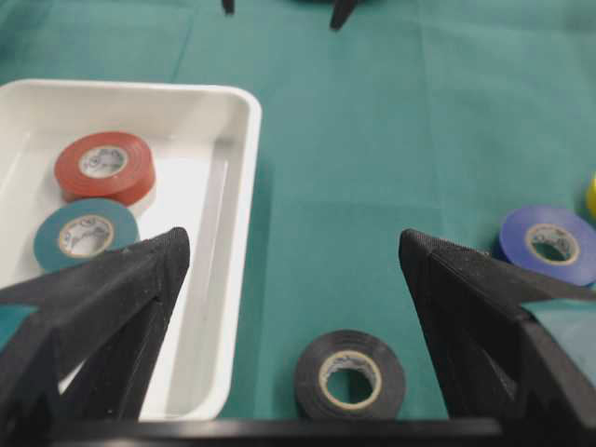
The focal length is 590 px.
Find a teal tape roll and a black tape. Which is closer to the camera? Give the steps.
Teal tape roll: pixel (89, 227), depth ≈ 43.7 cm
Black tape: pixel (352, 349), depth ≈ 37.2 cm
Comparison: 37.2 < 43.7
Closer to the camera: black tape
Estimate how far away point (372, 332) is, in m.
0.401
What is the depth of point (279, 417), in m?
0.363
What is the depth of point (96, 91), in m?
0.498
